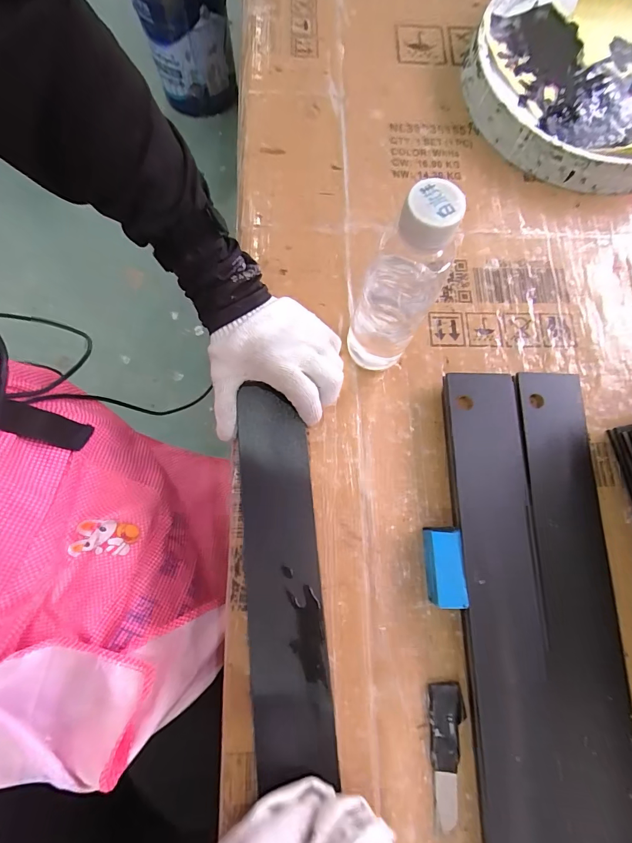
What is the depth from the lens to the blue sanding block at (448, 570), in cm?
32.3
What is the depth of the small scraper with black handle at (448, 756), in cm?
30.1
